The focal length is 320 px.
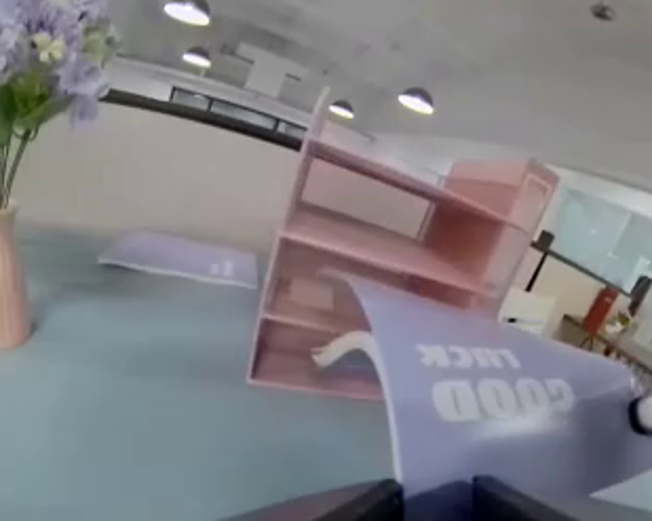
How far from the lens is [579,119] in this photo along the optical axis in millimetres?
3048

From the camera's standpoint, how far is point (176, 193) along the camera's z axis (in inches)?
26.13

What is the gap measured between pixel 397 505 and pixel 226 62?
725.5 centimetres

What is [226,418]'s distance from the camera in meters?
0.270

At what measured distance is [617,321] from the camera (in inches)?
59.73

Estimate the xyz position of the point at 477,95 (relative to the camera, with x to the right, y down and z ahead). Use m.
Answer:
(2.159, -2.658, 4.402)

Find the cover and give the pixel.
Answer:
(494, 403)

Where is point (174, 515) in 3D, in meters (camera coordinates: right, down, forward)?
(-0.114, 0.160, 0.172)

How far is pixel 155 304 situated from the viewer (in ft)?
1.392

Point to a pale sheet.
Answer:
(180,258)

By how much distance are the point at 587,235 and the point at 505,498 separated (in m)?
5.844

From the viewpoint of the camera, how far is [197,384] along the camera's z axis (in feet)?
1.000

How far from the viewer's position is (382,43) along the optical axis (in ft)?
15.668

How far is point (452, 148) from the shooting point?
16.388 ft

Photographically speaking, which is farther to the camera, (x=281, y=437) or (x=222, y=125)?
(x=222, y=125)

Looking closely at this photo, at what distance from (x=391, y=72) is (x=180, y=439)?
6.596m

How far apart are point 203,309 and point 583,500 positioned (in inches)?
18.12

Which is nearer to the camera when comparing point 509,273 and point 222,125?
point 509,273

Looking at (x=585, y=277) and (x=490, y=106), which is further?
(x=490, y=106)
